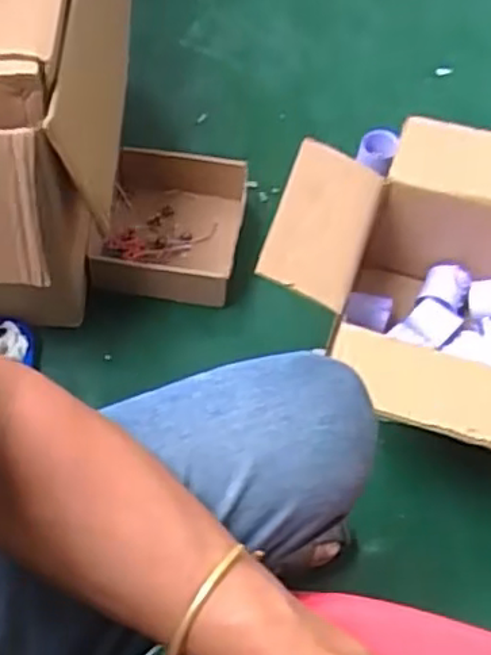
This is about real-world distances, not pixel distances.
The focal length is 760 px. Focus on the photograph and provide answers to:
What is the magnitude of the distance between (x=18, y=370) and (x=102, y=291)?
2.242 feet

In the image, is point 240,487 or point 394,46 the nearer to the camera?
point 240,487

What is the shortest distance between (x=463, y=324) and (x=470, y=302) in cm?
6.2

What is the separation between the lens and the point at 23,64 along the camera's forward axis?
26.83 inches

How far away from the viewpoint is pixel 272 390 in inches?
16.48

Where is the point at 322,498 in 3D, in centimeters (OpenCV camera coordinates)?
(4.1, 9.4, 41.5)

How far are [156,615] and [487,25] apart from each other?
1.159 metres

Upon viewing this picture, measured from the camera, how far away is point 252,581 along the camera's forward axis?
1.132ft

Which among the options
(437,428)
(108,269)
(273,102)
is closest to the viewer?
(437,428)

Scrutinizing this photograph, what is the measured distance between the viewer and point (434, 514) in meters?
0.891

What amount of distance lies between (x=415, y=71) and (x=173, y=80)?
37.3 centimetres

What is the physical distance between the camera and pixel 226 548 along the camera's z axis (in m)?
0.350

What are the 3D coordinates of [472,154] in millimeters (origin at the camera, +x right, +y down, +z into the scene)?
(253, -193, 943)

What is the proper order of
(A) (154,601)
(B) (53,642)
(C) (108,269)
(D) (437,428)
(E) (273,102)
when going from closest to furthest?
(A) (154,601)
(B) (53,642)
(D) (437,428)
(C) (108,269)
(E) (273,102)

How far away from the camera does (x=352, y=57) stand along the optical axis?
1249 mm

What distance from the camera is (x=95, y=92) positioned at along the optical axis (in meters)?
0.768

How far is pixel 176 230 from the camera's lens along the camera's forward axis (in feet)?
3.490

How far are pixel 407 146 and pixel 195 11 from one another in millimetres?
595

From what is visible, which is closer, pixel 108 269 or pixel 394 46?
pixel 108 269

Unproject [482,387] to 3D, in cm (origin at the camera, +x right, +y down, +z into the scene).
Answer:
(22.3, 6.1, 76.9)

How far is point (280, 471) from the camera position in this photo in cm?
40.3

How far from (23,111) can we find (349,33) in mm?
707

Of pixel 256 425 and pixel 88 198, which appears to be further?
pixel 88 198
